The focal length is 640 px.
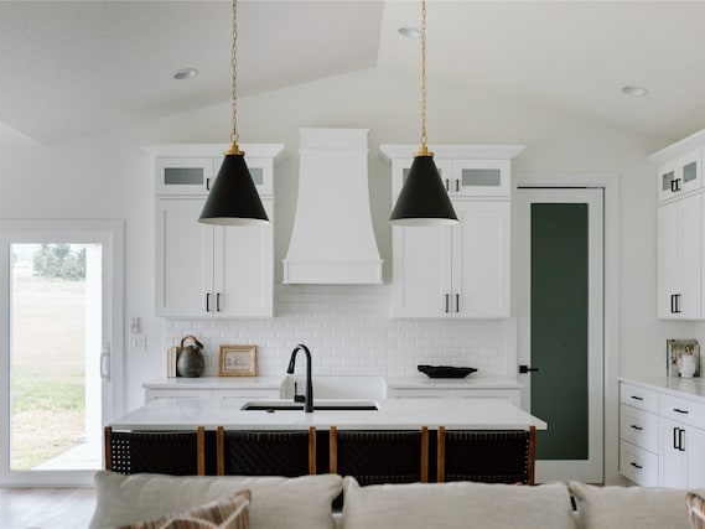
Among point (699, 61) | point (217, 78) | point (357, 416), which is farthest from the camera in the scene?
point (217, 78)

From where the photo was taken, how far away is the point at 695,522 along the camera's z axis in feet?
6.31

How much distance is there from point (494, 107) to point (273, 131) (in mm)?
1906

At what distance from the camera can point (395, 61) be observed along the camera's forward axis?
529 cm

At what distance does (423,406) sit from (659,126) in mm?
3276

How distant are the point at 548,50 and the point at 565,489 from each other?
10.6 ft

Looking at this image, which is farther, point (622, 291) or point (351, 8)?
point (622, 291)

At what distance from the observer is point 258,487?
2088mm

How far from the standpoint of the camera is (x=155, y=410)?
344 centimetres

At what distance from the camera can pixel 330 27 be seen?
4.50 metres

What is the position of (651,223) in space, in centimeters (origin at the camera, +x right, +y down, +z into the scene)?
(253, -35, 546)

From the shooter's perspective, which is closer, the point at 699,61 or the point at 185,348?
the point at 699,61

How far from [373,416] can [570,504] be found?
1.33 meters

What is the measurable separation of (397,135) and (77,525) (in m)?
3.81

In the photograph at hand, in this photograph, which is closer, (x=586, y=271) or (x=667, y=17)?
(x=667, y=17)

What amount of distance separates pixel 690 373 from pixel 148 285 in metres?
4.49

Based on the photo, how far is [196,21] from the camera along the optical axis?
3.84m

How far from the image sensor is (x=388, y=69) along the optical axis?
18.1ft

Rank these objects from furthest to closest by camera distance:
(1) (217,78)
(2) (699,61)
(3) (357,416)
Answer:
1. (1) (217,78)
2. (2) (699,61)
3. (3) (357,416)

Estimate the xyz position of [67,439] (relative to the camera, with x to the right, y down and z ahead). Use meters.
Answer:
(-2.40, 1.47, 5.41)

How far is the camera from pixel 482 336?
5.42 meters

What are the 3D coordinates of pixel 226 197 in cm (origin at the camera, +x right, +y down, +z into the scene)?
(-62, -33, 315)

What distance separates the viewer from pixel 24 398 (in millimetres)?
5391
